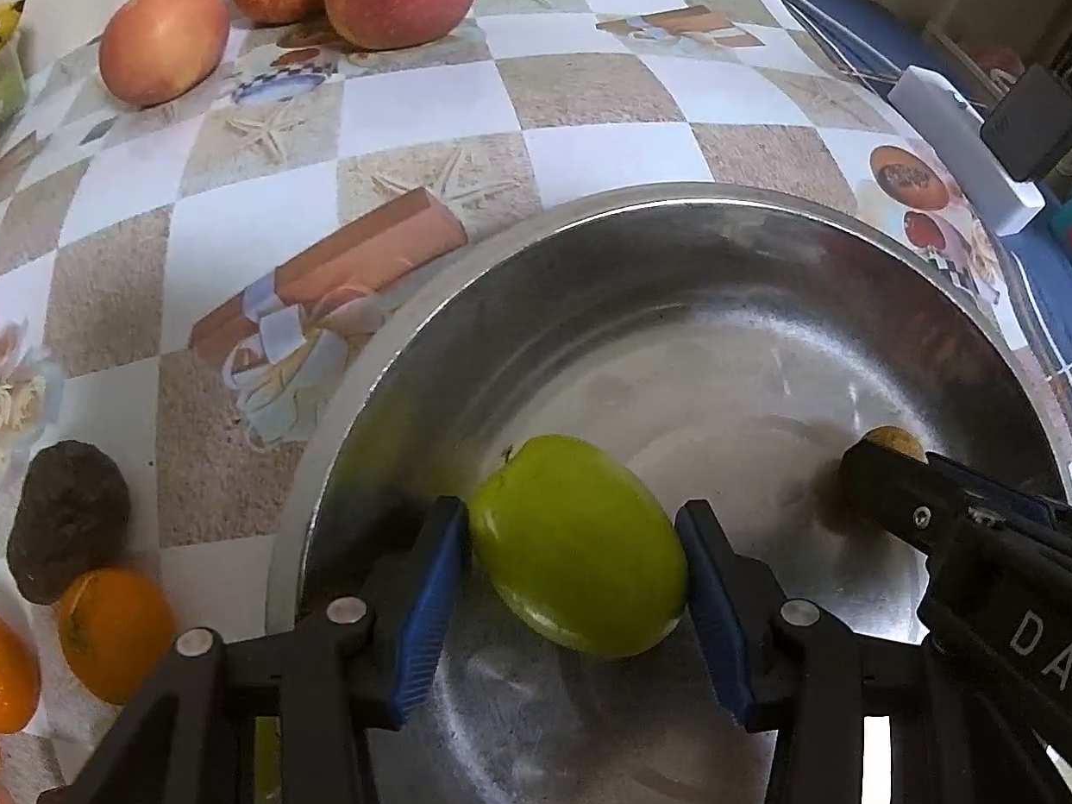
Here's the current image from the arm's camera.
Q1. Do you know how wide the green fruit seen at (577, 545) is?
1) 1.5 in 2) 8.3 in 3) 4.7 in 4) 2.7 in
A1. 1

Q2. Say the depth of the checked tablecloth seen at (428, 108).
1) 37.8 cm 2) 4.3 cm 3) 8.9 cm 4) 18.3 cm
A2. 4

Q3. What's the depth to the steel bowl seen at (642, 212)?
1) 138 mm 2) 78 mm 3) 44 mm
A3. 1

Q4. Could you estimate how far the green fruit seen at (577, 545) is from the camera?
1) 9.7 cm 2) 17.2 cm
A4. 1

